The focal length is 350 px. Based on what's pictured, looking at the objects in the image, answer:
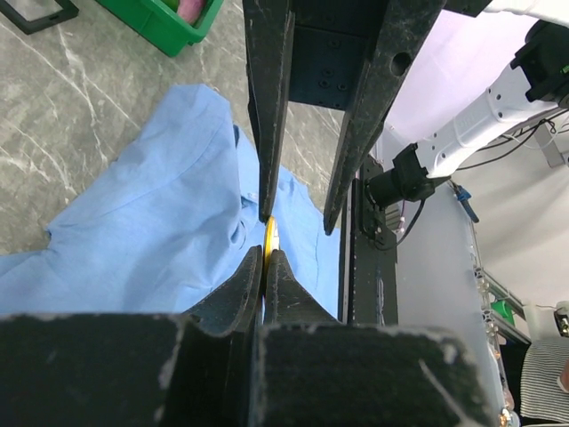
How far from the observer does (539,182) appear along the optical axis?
110.8 cm

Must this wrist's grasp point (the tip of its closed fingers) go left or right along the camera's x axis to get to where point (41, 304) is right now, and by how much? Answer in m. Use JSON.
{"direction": "left", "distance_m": 0.160}

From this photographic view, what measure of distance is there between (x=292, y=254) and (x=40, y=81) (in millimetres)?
325

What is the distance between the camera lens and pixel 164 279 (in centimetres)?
25.2

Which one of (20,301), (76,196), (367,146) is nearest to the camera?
(367,146)

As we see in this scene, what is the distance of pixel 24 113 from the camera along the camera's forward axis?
31.3 cm

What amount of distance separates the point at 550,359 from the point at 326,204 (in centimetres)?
107.0

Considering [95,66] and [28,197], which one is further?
[95,66]

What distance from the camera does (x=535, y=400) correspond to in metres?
0.848

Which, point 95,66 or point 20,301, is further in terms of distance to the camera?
point 95,66

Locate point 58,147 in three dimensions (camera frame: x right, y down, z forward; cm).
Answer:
(-21.0, -6.4, 32.2)

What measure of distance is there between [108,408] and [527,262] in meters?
1.629

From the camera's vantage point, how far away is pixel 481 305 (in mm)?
881

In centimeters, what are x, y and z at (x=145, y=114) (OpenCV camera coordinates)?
(-15.9, -11.7, 40.1)

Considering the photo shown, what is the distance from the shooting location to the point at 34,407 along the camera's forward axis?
2.9 cm

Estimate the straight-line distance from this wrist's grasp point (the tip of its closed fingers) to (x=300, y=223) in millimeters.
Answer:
340

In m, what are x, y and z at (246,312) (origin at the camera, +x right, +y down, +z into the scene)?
(-0.009, 0.023, 0.081)

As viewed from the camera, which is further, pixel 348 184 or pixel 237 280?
pixel 348 184

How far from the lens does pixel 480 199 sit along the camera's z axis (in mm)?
1217

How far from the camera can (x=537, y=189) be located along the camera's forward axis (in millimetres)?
1131

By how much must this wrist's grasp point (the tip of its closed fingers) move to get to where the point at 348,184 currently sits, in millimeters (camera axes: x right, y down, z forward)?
(35, -31, 4)

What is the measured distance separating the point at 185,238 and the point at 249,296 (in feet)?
0.699

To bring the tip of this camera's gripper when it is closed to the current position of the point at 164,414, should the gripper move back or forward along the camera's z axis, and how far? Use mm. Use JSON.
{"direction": "back", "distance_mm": 115}

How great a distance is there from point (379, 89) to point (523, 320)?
1.198 meters

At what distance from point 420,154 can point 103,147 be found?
1.505 ft

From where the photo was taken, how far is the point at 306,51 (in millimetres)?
165

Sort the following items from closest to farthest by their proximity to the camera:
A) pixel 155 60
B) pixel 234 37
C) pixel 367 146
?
pixel 367 146
pixel 155 60
pixel 234 37
